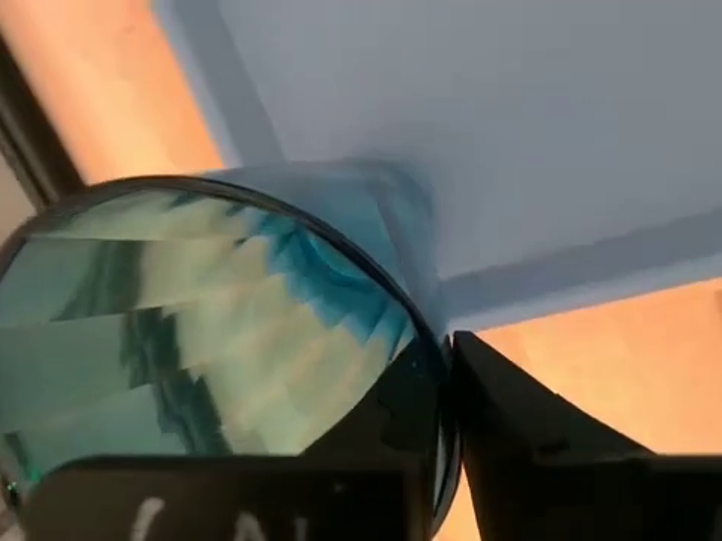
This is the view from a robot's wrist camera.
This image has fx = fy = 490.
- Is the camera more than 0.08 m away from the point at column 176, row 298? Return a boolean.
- True
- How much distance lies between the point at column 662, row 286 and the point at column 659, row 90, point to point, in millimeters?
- Around 74 mm
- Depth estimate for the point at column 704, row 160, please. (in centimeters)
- Around 17.4 cm
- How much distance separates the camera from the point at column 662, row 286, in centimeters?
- Around 17.8 cm
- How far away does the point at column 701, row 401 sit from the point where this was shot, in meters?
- Around 0.207 m
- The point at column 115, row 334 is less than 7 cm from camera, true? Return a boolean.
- False
